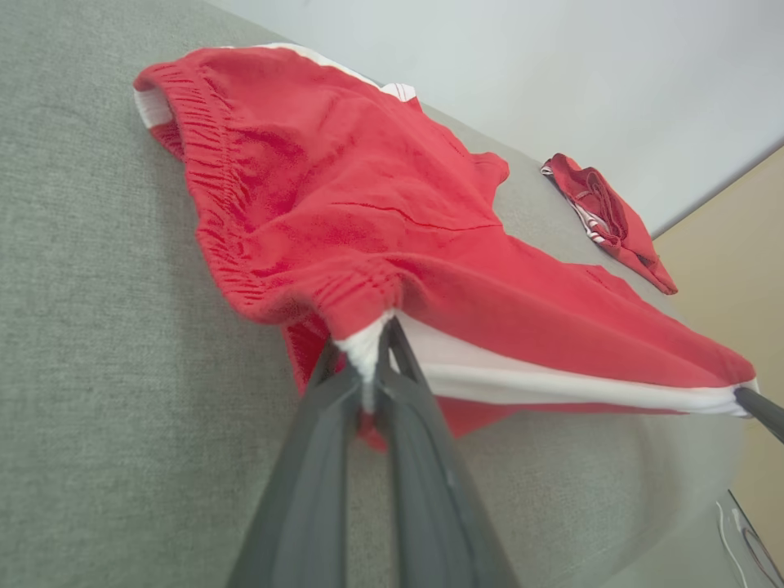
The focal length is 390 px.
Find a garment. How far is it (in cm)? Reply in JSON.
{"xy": [616, 231], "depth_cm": 46.6}
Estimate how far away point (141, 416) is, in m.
0.124
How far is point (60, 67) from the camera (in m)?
0.178
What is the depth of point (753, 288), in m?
0.967
